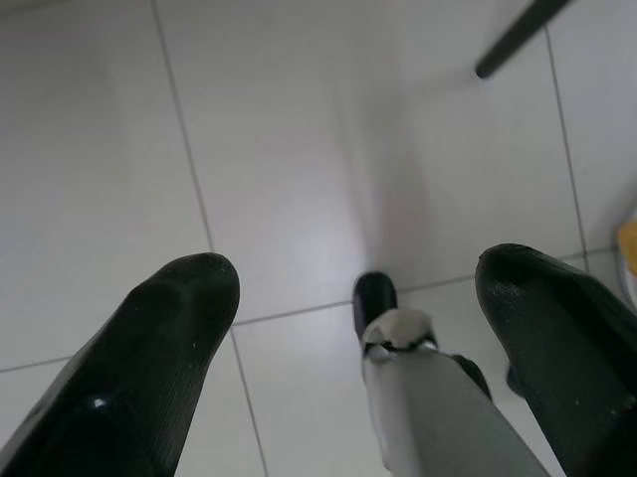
I need to know: is point (x=503, y=142) over 900 millimetres from the camera?
Answer:
no
Which of point (x=218, y=256) and point (x=547, y=72) is at the greater distance from the camera? Use a full sentence.
Answer:
Of point (x=218, y=256) and point (x=547, y=72), the one farther from the camera is point (x=547, y=72).
how far is it point (x=503, y=142) to point (x=171, y=461)
Use a full sentence.
Answer:
Point (x=171, y=461) lies at a distance from point (x=503, y=142) of about 653 millimetres.
Is point (x=501, y=313) less than 150 millimetres from the camera?
Answer:
yes
